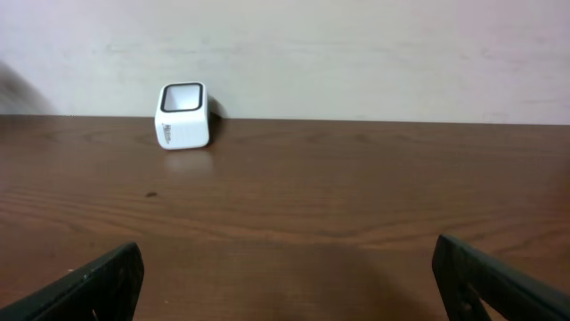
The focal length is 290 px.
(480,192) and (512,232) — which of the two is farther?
(480,192)

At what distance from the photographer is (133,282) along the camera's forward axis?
88mm

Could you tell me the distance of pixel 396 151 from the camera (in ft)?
1.609

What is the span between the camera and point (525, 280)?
0.064m

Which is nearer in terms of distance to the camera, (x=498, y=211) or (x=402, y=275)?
(x=402, y=275)

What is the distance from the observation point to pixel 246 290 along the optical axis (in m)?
0.271

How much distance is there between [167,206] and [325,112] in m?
0.363

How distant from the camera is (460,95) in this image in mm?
553

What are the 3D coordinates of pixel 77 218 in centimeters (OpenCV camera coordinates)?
(-25.7, 7.5, 35.8)

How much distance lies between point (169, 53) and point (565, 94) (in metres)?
0.754

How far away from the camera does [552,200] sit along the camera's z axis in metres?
0.376

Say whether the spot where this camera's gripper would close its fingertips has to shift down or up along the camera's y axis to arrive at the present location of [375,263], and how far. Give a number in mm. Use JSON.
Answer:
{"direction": "down", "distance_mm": 72}

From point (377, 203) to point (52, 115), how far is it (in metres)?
0.728

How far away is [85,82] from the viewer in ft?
2.036

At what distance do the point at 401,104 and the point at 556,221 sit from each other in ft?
1.015

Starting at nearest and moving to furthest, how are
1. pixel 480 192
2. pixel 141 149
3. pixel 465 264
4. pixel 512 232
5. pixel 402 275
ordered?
pixel 465 264, pixel 402 275, pixel 512 232, pixel 480 192, pixel 141 149

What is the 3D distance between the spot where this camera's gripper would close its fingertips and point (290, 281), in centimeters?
20.1

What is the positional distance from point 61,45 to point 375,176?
26.01 inches

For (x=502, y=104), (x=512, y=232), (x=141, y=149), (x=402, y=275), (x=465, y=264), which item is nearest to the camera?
(x=465, y=264)

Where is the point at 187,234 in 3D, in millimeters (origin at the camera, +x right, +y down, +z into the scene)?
(-109, 87, 332)

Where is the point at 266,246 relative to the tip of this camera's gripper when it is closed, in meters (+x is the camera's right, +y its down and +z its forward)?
(-0.017, 0.061, 0.221)

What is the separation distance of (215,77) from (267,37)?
0.440 feet

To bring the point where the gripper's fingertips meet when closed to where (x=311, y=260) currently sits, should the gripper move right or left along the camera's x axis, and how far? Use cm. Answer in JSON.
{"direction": "right", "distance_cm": 3.0}

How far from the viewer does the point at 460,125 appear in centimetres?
57.8

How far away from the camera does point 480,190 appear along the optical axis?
1.297ft

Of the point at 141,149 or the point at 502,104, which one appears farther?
the point at 502,104

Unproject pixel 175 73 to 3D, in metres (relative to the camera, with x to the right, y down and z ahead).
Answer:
(-0.218, -0.175, 0.589)
